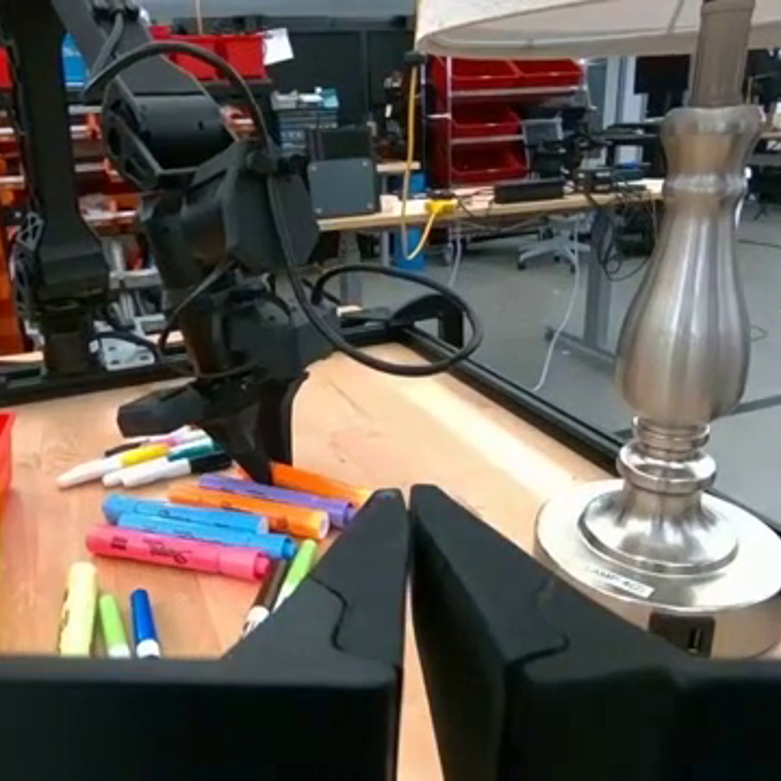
[request] Which way would a fan aimed from the green marker @ (113, 628) at the orange marker @ (300, 521) push the air, left or right as seen by the camera?
[reply] right
[request] Suppose the picture is rotated 360 degrees. Which side of the gripper would the green marker @ (113, 628) then be on, right or left?
[reply] left
[request] If this image had been mistakenly mirrored left-to-right, on which side of the yellow marker @ (79, 599) would the orange marker @ (300, 521) appear, left or right?
[reply] left
